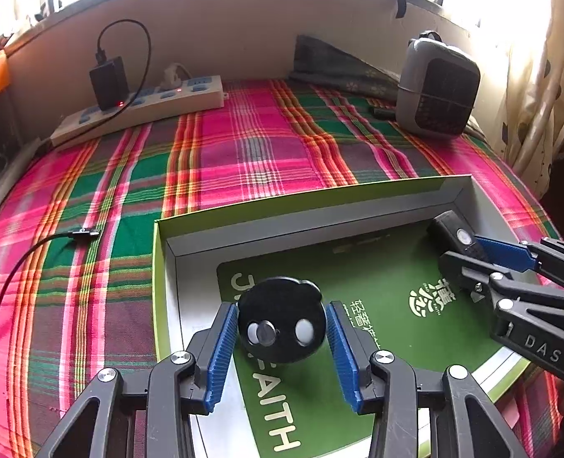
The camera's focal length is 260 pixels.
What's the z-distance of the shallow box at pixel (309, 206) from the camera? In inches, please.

5.9 in

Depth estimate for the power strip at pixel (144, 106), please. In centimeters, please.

25.6 cm

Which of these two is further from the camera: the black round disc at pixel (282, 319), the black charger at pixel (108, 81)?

The black charger

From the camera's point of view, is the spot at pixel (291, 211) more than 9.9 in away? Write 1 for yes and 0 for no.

0

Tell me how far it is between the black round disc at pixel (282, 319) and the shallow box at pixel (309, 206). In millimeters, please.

70 mm

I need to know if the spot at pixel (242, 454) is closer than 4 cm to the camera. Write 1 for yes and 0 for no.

0

